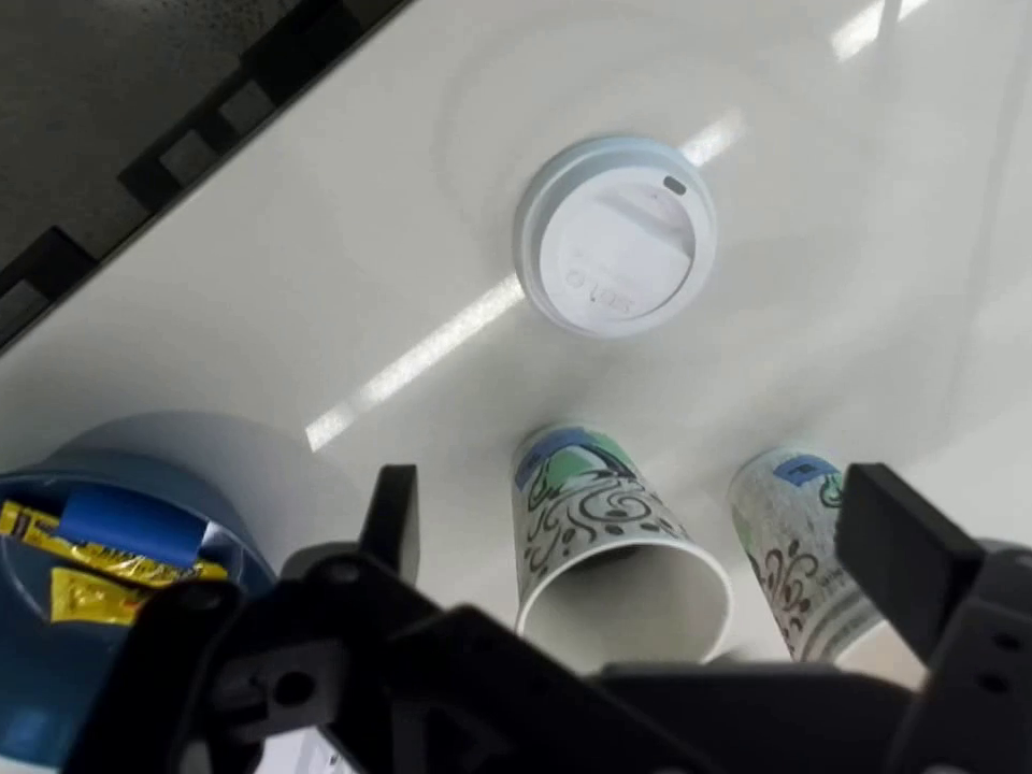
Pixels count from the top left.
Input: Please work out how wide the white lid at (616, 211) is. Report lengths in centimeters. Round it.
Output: 9
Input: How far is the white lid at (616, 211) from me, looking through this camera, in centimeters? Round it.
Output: 33
